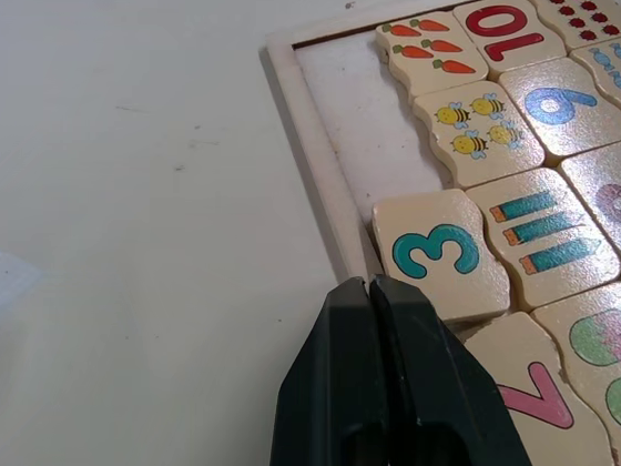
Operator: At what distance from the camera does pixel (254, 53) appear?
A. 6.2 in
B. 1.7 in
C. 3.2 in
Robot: A
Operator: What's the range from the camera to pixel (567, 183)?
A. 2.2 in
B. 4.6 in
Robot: B
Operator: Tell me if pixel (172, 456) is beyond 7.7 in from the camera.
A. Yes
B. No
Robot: B
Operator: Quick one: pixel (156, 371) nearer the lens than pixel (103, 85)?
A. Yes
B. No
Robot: A
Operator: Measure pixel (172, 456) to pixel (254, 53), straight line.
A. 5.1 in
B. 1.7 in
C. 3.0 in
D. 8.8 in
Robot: A
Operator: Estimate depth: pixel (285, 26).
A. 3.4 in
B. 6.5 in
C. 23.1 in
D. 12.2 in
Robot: B
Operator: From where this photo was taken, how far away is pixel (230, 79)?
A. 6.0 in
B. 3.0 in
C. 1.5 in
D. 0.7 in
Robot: A
